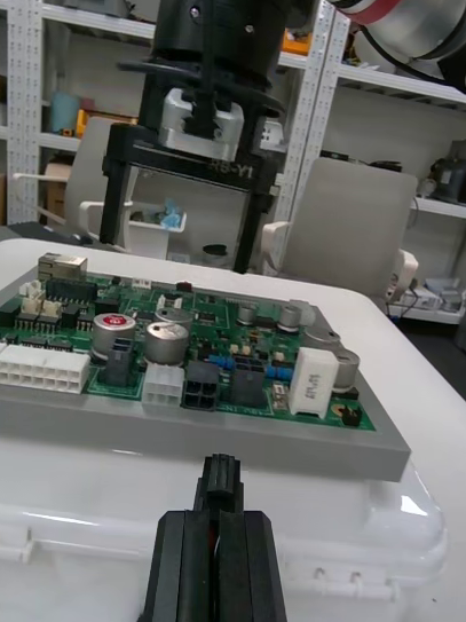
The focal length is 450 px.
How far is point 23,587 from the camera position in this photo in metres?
0.183

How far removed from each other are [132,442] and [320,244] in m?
1.699

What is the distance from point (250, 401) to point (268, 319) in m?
0.092

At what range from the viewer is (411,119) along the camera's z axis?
2677 mm

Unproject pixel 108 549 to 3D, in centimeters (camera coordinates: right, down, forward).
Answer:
(-4.8, 9.2, 17.0)

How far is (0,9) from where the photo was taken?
6.768ft

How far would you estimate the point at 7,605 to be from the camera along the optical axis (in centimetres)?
18.8

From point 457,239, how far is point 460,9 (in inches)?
112.32

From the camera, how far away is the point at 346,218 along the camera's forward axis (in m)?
1.770

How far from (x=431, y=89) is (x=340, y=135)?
0.535 metres

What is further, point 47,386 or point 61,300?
point 61,300

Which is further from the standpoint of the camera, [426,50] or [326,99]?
[326,99]

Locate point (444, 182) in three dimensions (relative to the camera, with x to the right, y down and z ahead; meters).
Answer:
(1.210, -0.734, 2.588)

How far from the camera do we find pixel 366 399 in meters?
0.195

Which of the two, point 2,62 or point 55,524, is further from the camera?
point 2,62

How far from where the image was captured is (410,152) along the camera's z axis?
2.744m

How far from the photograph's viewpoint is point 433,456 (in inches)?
16.85

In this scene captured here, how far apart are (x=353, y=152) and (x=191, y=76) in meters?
2.695

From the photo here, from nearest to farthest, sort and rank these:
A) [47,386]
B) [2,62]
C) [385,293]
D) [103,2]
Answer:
[47,386], [385,293], [103,2], [2,62]

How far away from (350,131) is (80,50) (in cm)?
158.0

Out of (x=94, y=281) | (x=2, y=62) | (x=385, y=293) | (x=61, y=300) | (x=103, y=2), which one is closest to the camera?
(x=61, y=300)

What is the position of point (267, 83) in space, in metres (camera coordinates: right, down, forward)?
(0.022, -0.149, 0.296)

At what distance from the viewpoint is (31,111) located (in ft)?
7.169
